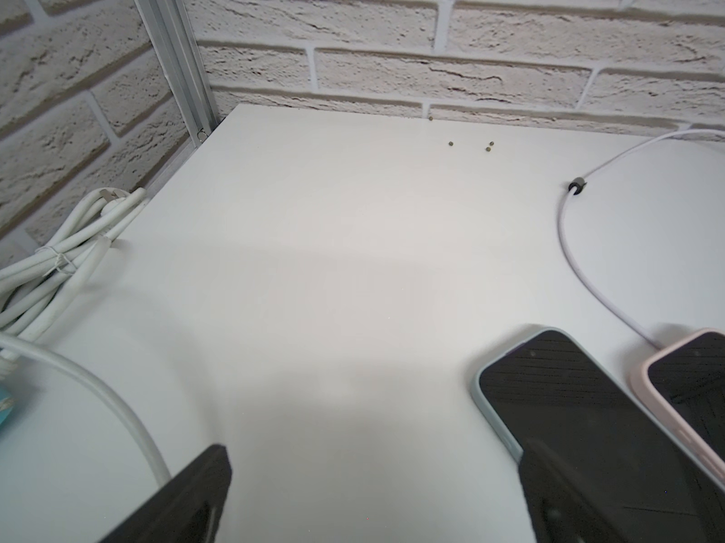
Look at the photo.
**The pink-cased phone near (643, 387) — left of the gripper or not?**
no

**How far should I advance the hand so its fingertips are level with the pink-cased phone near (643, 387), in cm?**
Approximately 6.9 cm.

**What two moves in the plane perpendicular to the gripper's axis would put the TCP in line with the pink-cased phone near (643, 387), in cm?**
Right by 15.3 cm; down by 4.3 cm.

